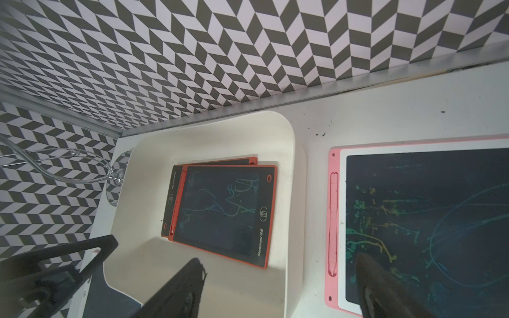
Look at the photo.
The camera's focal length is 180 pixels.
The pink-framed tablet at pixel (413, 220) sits 20.1 cm from the camera.
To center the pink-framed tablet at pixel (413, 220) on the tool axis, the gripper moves 16.8 cm right and 5.5 cm down.
